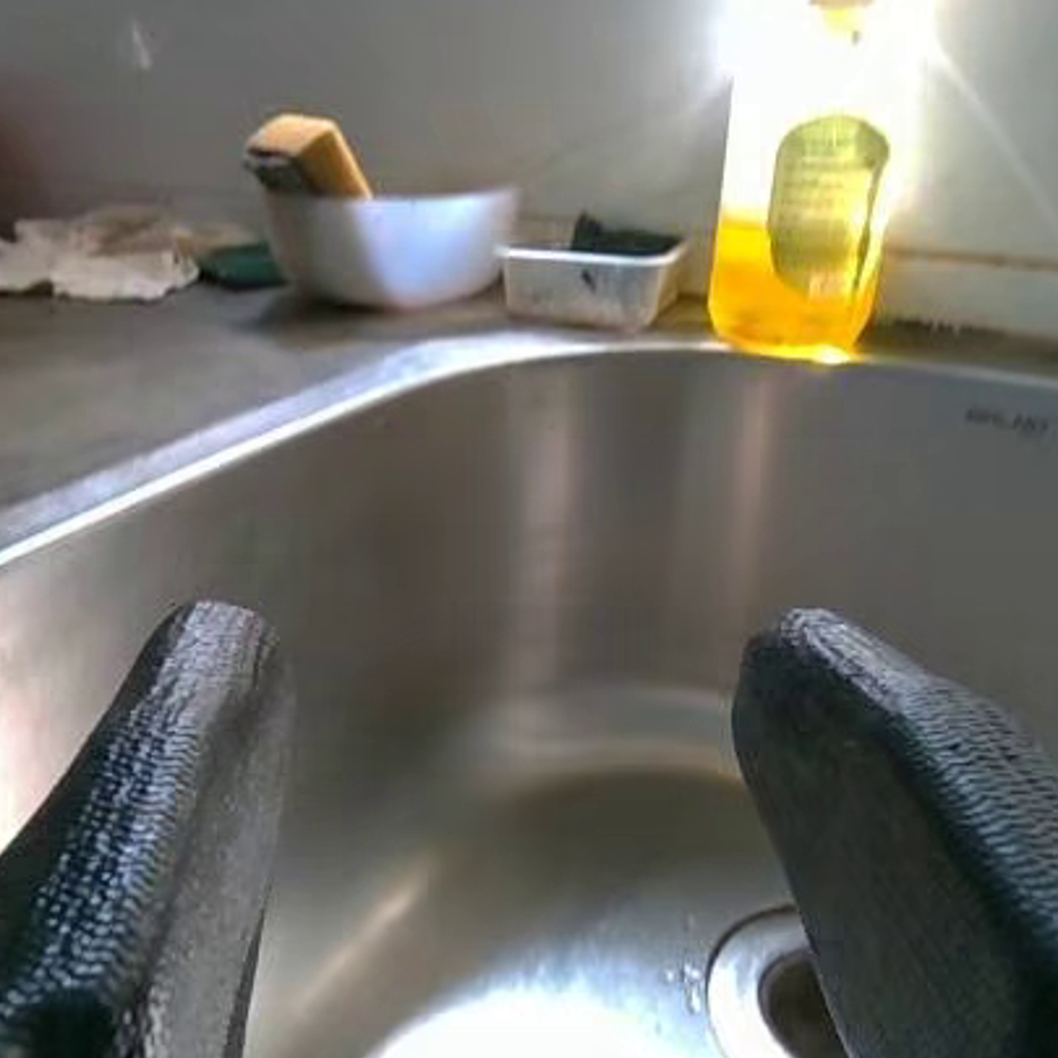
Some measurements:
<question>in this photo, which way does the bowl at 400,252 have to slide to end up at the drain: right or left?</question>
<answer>Right</answer>
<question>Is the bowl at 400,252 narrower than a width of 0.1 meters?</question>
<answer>Yes</answer>
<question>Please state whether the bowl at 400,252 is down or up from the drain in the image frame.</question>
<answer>Up</answer>
